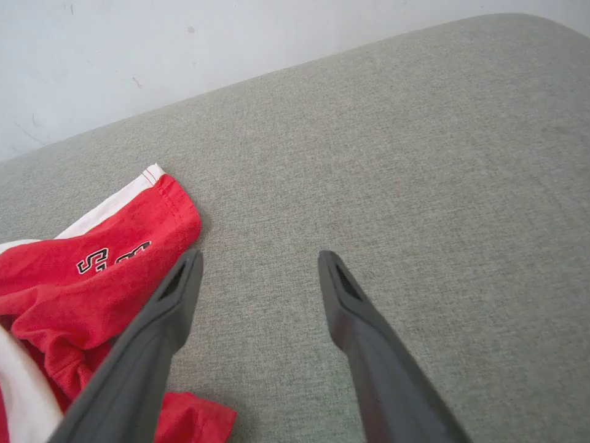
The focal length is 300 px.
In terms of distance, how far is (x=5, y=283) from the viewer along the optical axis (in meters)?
0.204

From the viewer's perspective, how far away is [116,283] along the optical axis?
17.7cm

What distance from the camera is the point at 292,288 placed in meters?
0.181

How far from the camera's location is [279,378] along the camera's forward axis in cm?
15.5

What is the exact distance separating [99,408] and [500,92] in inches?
12.94

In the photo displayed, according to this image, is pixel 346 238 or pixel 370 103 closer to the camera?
pixel 346 238

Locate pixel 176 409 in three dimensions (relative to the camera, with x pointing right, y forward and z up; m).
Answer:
(-0.056, 0.131, -0.089)

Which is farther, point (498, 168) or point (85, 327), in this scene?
point (498, 168)

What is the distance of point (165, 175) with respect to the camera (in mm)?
259

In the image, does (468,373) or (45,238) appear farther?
(45,238)

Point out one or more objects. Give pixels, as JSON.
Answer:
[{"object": "printed leg", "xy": [115, 259]}]

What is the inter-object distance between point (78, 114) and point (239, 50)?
326 mm

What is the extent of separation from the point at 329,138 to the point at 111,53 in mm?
438

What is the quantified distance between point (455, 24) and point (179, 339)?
1.530ft

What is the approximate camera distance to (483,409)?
0.134 m

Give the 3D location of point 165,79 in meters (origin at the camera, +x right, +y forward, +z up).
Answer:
(-0.222, 0.514, 0.245)

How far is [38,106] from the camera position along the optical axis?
52.0cm

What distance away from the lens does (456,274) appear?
0.563ft
